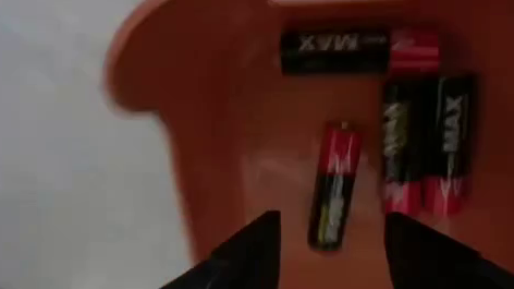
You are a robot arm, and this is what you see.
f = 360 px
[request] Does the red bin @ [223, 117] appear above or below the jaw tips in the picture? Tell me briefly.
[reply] In the picture, the red bin @ [223, 117] is above the jaw tips.
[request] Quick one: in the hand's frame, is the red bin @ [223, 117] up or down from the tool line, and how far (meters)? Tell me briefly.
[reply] Move 0.027 meters up.
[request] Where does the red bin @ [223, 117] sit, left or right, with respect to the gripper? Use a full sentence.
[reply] From the hand's current position, the red bin @ [223, 117] is to the left.
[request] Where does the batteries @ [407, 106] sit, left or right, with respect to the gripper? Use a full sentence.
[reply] From the hand's current position, the batteries @ [407, 106] is to the right.
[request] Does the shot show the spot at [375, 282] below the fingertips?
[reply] Yes.
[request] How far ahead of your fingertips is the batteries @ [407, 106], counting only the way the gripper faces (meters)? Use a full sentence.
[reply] The gripper's remaining advance to be level with the batteries @ [407, 106] is 0.016 meters.
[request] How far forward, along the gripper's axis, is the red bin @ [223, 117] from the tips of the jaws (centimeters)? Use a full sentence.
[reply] The axial distance from the jaws to the red bin @ [223, 117] is 2.5 centimeters.
